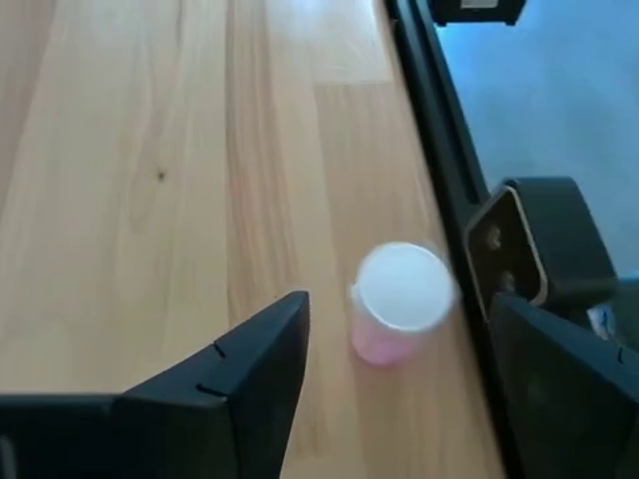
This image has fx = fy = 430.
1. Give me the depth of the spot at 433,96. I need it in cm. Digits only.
23.7
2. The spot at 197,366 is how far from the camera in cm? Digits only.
7.1
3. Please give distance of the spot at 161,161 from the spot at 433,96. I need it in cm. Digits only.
14.8
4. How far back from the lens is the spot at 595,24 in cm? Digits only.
151.3
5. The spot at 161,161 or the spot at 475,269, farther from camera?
spot at 161,161
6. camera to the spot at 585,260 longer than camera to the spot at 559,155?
no
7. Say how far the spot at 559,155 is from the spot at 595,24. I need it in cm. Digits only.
69.8
